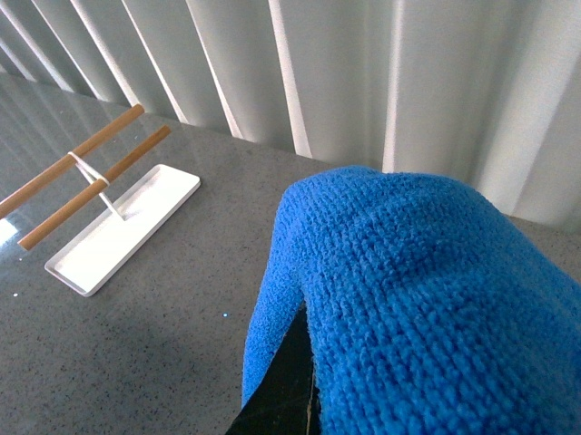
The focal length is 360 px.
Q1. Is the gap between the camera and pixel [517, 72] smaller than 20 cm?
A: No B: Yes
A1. A

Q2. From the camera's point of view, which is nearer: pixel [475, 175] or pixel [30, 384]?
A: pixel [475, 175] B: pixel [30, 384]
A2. B

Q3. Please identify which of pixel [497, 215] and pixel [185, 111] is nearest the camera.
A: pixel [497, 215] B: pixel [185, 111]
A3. A

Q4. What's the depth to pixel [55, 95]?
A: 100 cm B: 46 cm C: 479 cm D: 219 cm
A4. A

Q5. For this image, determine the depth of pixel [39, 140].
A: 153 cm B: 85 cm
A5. B

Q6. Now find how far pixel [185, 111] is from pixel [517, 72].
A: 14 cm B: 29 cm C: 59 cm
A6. C

